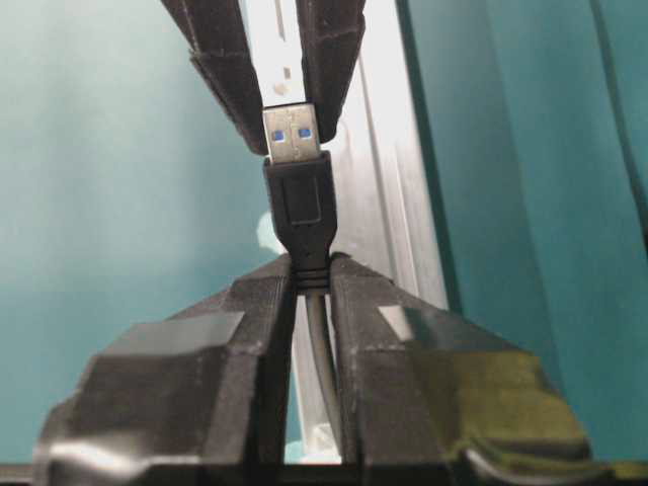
(1) how far away is pixel 85,221 from the camera in this shot
Answer in mm. Return JSON.
Solution: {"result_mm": 284}
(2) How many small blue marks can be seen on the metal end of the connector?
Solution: There are two small blue marks.
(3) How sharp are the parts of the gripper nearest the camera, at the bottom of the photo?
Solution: Blurry and out of focus.
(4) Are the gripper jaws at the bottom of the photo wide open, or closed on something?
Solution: They are closed on something.
(5) Can you tell how far the black plug near 301,197 is from the camera? Answer in mm. Return JSON.
Solution: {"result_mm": 156}
